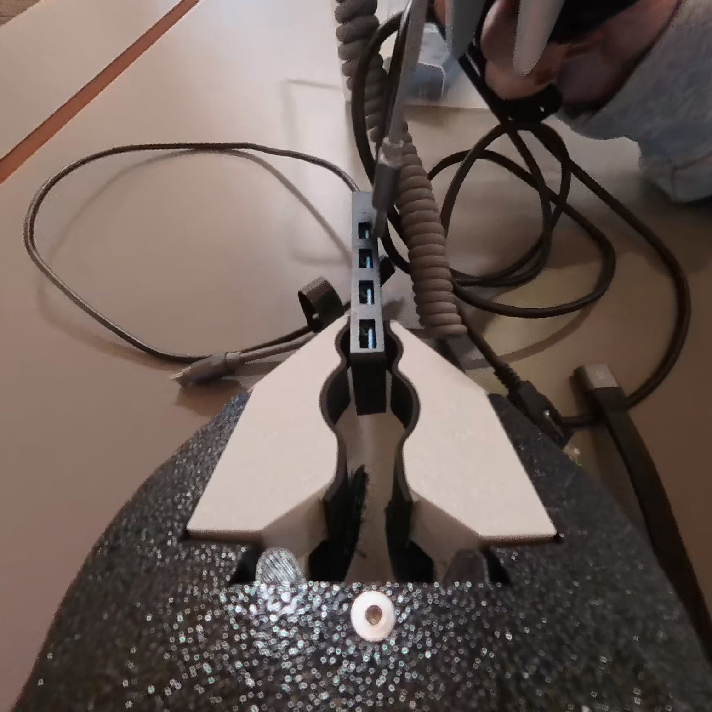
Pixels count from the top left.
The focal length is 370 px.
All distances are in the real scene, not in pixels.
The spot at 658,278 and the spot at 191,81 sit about 397 mm from each other.
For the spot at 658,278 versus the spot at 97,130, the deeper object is the spot at 97,130.
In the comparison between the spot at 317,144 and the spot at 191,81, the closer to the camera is the spot at 317,144.
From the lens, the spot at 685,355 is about 183 mm away.
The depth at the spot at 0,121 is 315 mm.
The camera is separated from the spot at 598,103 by 200 mm.
